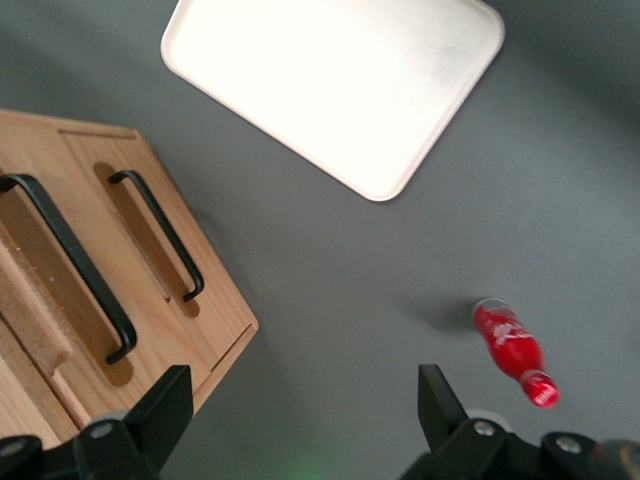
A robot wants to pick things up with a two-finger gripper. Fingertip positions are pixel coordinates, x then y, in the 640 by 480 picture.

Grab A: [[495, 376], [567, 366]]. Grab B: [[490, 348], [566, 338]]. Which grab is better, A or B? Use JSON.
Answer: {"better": "A", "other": "misses"}

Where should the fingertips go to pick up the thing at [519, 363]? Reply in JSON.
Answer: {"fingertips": [[507, 379], [552, 364]]}

